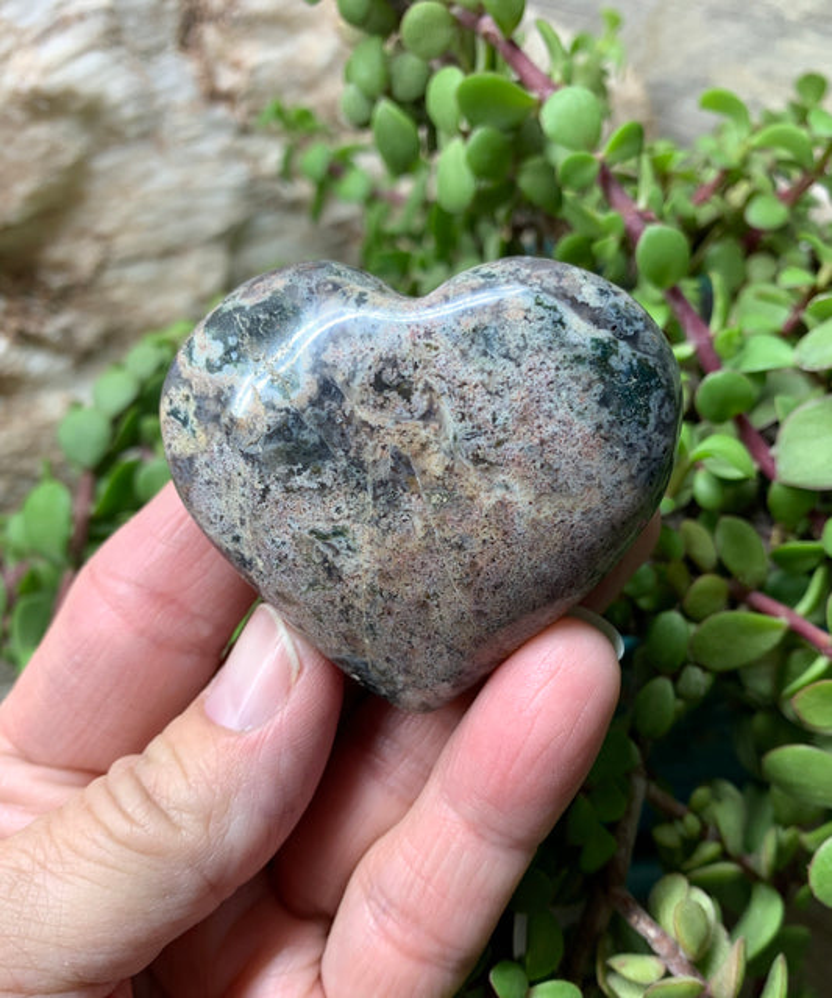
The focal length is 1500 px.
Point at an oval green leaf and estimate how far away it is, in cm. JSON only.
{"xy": [734, 638], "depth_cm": 21.3}
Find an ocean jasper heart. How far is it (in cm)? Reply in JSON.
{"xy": [420, 454], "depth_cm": 18.9}
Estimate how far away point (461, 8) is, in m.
0.232
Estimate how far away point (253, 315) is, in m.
0.191
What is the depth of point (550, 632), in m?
0.194
